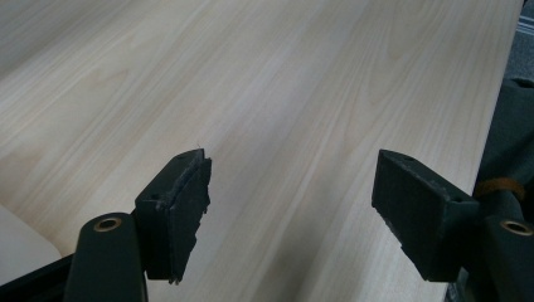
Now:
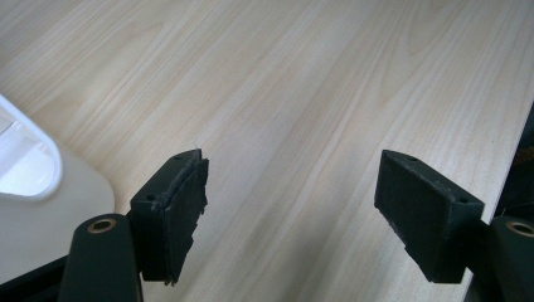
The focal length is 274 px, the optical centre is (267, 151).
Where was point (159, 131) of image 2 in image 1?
[123, 188]
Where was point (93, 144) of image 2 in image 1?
[52, 203]
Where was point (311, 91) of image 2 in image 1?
[278, 142]
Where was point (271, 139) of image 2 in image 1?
[239, 193]
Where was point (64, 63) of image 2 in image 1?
[22, 113]
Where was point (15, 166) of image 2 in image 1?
out of view
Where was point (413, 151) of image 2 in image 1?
hidden
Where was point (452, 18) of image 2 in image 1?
[410, 66]
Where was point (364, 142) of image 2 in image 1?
[331, 195]
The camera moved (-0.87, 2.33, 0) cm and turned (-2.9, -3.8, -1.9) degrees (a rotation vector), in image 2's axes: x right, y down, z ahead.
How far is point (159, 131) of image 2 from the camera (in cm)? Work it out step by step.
Match in image 1: (123, 188)
Lens distortion: small
Without the rotation = (123, 188) rotated by (2.9, 3.8, 1.9) degrees = (145, 169)
Disparity in y = 169 - 131 = 38 px
Pixels from centre = 169 - 151 = 18 px
Depth = (focal length * move down - pixels from centre * move ahead) / disparity = (274 * 2.33 - 18 * 0) / 38 = (638.42 - 0) / 38 = 638.42 / 38 = 16.8 cm
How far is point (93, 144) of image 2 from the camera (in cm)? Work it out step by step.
Match in image 1: (52, 203)
Lens distortion: small
Without the rotation = (52, 203) rotated by (2.9, 3.8, 1.9) degrees = (80, 180)
Disparity in y = 180 - 144 = 36 px
Pixels from centre = 180 - 151 = 29 px
Depth = (focal length * move down - pixels from centre * move ahead) / disparity = (274 * 2.33 - 29 * 0) / 36 = (638.42 - 0) / 36 = 638.42 / 36 = 17.7 cm
